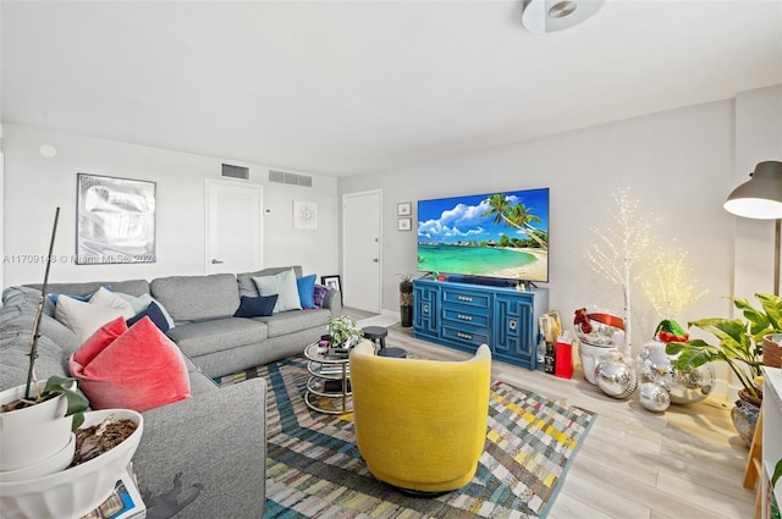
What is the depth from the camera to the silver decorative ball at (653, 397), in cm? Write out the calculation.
Edge pixels: (637, 397), (670, 397)
Real size parallel to the image plane ≈ 23.9 cm
Size in pixels = 670 − 637 = 33 px
Focal length ≈ 330 px
Depth = focal length × real size ÷ size in pixels = 330 × 23.9 ÷ 33 = 239.0 cm
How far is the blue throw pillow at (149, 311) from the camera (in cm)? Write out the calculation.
Edge pixels: (129, 327), (159, 302)
Real size parallel to the image plane ≈ 32.7 cm
Size in pixels = √((159 − 129)² + (327 − 302)²) = 39 px
Depth = focal length × real size ÷ size in pixels = 330 × 32.7 ÷ 39 = 276.7 cm
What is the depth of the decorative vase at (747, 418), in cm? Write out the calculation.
Edge pixels: (758, 399), (746, 445)
Real size parallel to the image plane ≈ 28.1 cm
Size in pixels = √((758 − 746)² + (445 − 399)²) = 48 px
Depth = focal length × real size ÷ size in pixels = 330 × 28.1 ÷ 48 = 193.2 cm
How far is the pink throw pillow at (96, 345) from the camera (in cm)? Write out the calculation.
Edge pixels: (76, 362), (124, 319)
Real size parallel to the image plane ≈ 28.1 cm
Size in pixels = √((124 − 76)² + (362 − 319)²) = 64 px
Depth = focal length × real size ÷ size in pixels = 330 × 28.1 ÷ 64 = 144.9 cm
